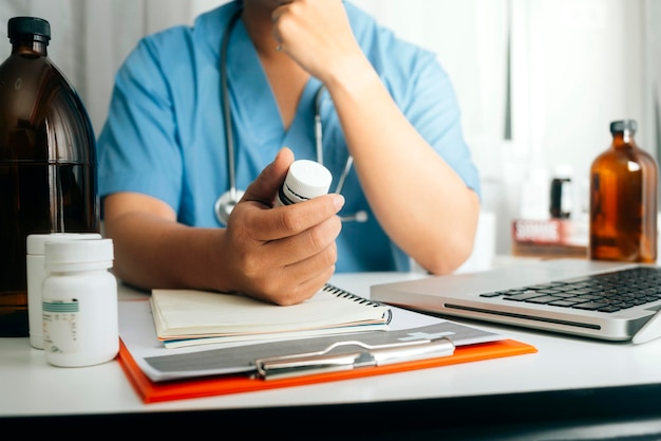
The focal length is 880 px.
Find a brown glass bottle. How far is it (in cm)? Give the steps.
Position in the image: (623, 200)
Edges: (623, 260), (624, 120)
Span in the image = √((624 − 623)² + (260 − 120)²) = 140 px
True span ≈ 14.6 cm
Depth = focal length × true span / span in the image = 880 × 14.6 / 140 = 91.8 cm
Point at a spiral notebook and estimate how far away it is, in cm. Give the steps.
Position in the image: (259, 315)
Edges: (155, 317), (390, 313)
Span in the image = √((390 − 155)² + (317 − 313)²) = 235 px
True span ≈ 15.4 cm
Depth = focal length × true span / span in the image = 880 × 15.4 / 235 = 57.7 cm
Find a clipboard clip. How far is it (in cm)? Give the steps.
Position in the image: (352, 356)
Edges: (257, 369), (453, 346)
Span in the image = √((453 − 257)² + (369 − 346)²) = 197 px
True span ≈ 11.5 cm
Depth = focal length × true span / span in the image = 880 × 11.5 / 197 = 51.4 cm
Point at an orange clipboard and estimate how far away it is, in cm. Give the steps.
Position in the image: (260, 384)
Edges: (133, 387), (535, 349)
Span in the image = √((535 − 133)² + (387 − 349)²) = 404 px
True span ≈ 22.5 cm
Depth = focal length × true span / span in the image = 880 × 22.5 / 404 = 49.0 cm
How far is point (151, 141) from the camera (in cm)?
89.0
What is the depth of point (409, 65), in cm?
97.6
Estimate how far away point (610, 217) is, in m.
0.927
